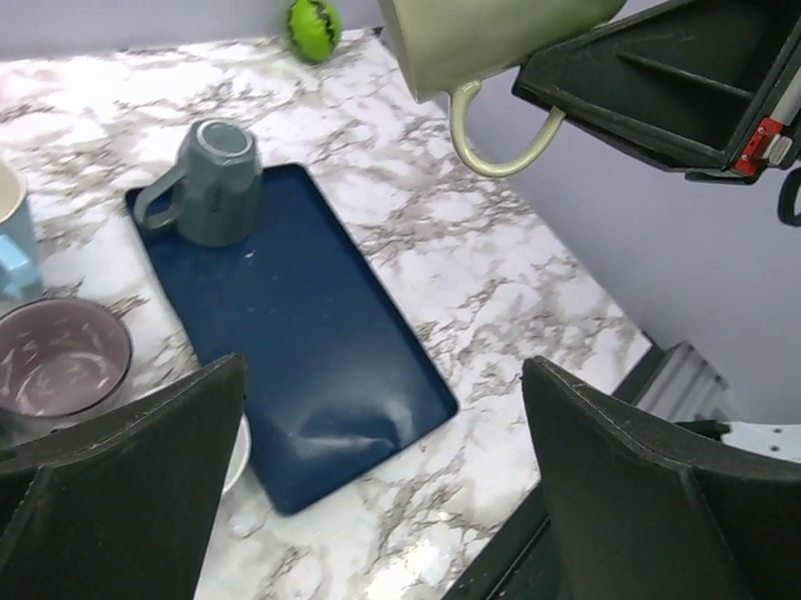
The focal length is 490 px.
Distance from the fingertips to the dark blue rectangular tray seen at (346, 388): 35.1 centimetres.
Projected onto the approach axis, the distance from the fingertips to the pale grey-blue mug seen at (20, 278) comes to 14.7 centimetres.
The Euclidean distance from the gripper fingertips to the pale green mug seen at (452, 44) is 11.2 centimetres.
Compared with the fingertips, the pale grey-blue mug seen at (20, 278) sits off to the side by 25.7 centimetres left.
